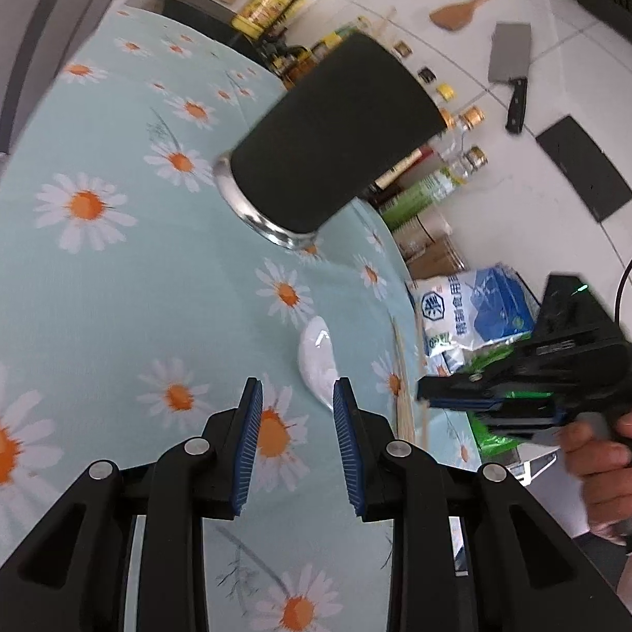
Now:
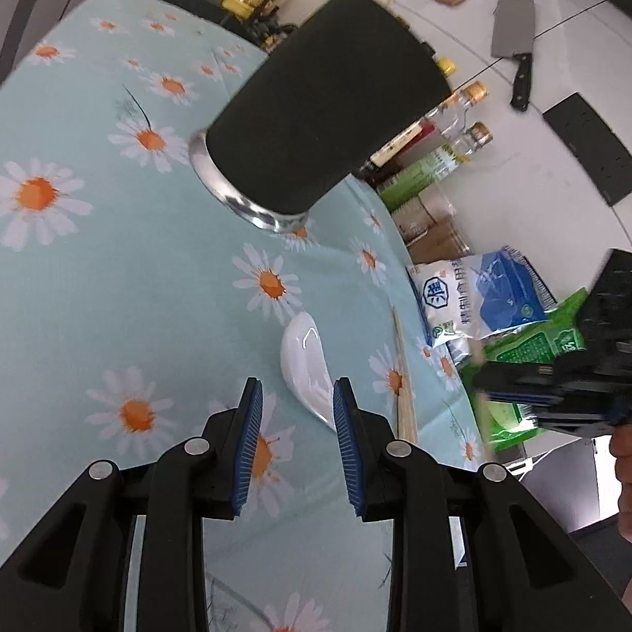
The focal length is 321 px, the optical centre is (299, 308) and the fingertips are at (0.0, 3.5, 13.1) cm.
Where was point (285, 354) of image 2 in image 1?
[302, 353]
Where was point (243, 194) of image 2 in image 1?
[262, 213]
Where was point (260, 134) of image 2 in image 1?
[278, 162]
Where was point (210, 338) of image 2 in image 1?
[238, 337]
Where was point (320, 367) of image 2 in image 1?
[330, 366]
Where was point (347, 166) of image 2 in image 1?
[353, 192]
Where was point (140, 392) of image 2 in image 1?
[181, 378]
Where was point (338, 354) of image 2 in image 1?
[346, 357]
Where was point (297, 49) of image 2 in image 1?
[312, 88]
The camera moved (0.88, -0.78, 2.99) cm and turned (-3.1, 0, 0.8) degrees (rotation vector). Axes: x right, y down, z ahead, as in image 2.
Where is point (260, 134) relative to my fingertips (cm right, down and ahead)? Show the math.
Same point in image 1: (278, 162)
Lens distortion: too large to triangulate
Depth by eye ≈ 18.0 cm
Right of the camera ≈ -2.5 cm
Down from the camera ≈ -11.0 cm
Offset = (right, down, depth) - fingertips = (-2.5, -11.0, 18.0) - (0.0, 3.5, 13.1) = (-2.5, -14.5, 4.9) cm
If I closed now, would that point be between the fingertips? no
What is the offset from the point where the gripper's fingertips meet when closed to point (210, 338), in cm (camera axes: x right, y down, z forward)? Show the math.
Same point in image 1: (238, 337)
Lens distortion: small
With the camera's turn undone = (238, 337) rotated by (3.1, 0, -0.8) degrees = (239, 320)
Disparity in x = 239 - 210 = 29 px
Pixels from centre = 239 - 299 = -60 px
Depth = (focal length · move right - pixels from centre · move ahead) / disparity = (321 · 0.88 - (-60) · 2.99) / 29 = (282.48 - (-179.4)) / 29 = 461.88 / 29 = 15.9 cm
Right of the camera = (x - centre x) · depth / focal length = (210 - 299) · 15.9 / 321 = -4.4 cm
Down from the camera = (y - centre y) · depth / focal length = (338 - 308) · 15.9 / 321 = 1.5 cm
Offset = (right, down, depth) - fingertips = (-4.4, 1.5, 15.9) - (0.0, 3.5, 13.1) = (-4.4, -2.0, 2.8) cm
If I closed now, would that point be between the fingertips? no
